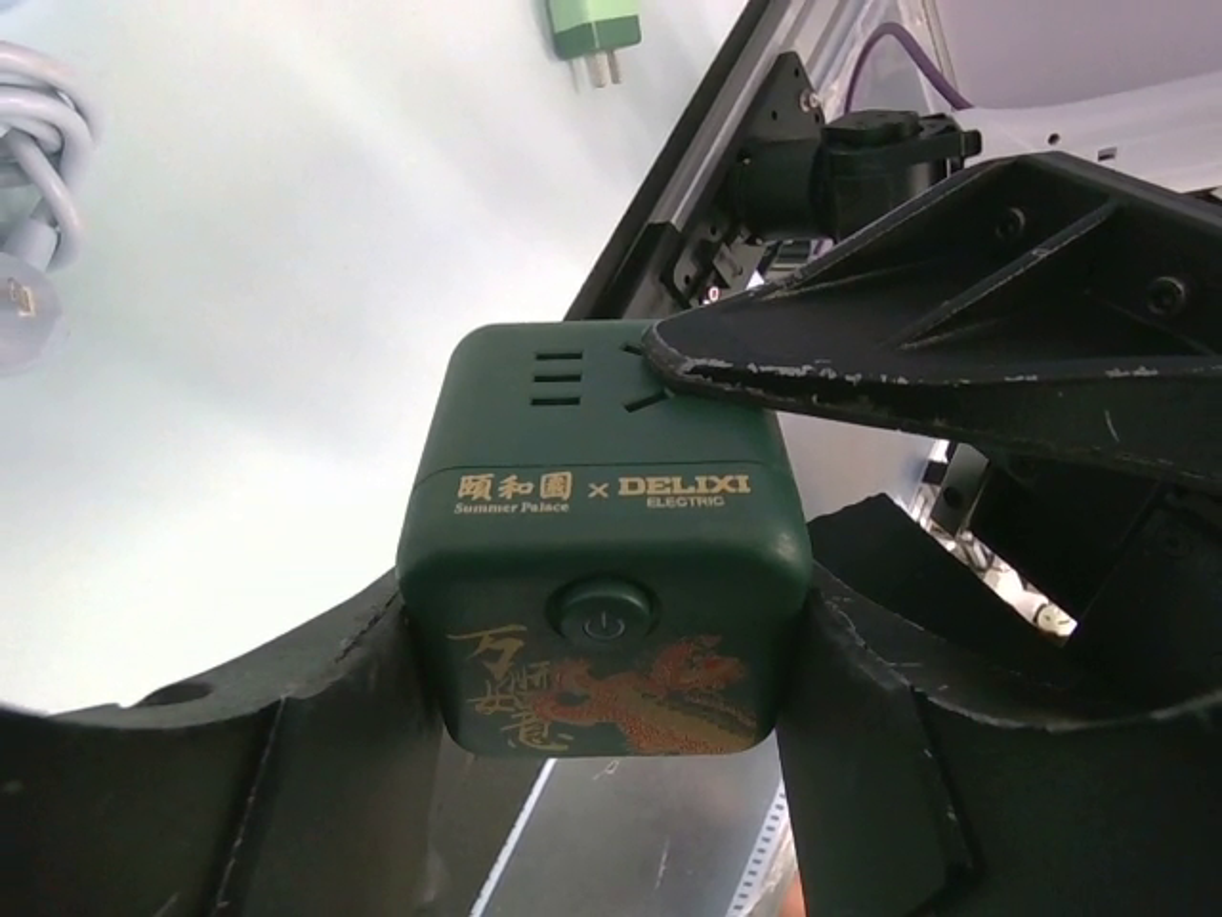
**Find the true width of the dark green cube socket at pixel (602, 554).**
5.5 cm

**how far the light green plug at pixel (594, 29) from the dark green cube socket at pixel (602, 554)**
35.3 cm

